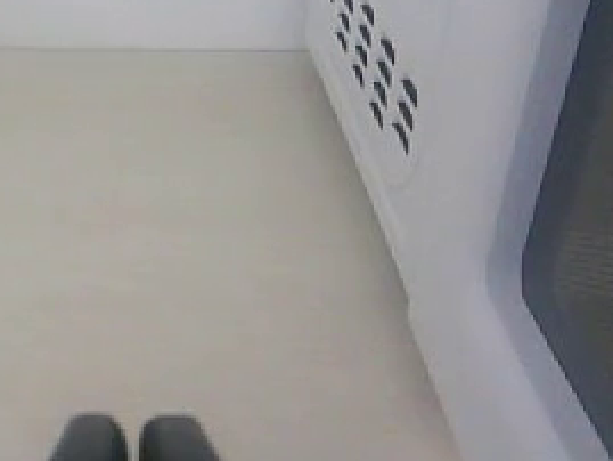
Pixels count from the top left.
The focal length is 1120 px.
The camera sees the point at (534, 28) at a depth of thirty-six centimetres.
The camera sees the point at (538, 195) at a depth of thirty-eight centimetres.
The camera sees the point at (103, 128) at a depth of fifty-nine centimetres.
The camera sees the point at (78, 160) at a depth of fifty-five centimetres.
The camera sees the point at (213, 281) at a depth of forty-eight centimetres.
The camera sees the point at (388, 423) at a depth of forty-one centimetres.
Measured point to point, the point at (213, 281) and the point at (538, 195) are sixteen centimetres apart.
